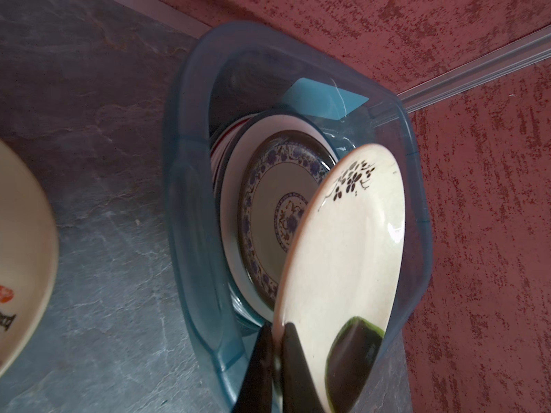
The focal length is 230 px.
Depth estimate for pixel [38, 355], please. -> The depth is 12.7 cm.
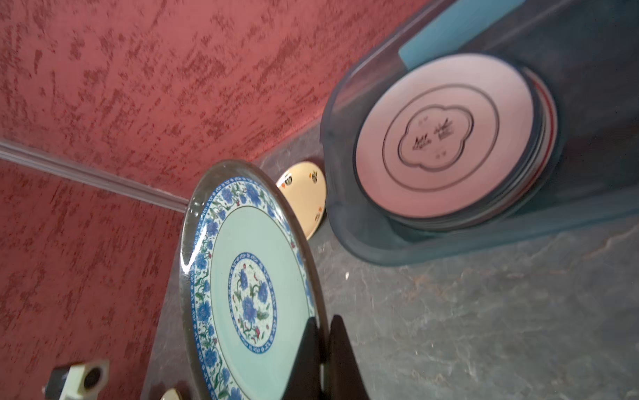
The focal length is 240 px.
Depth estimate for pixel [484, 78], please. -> The depth is 23.6 cm.
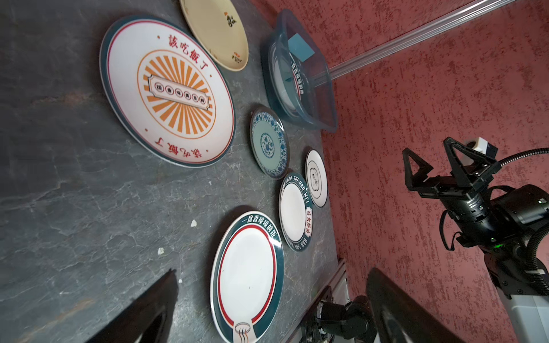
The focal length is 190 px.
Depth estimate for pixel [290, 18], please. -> The depth is 45.6 cm.
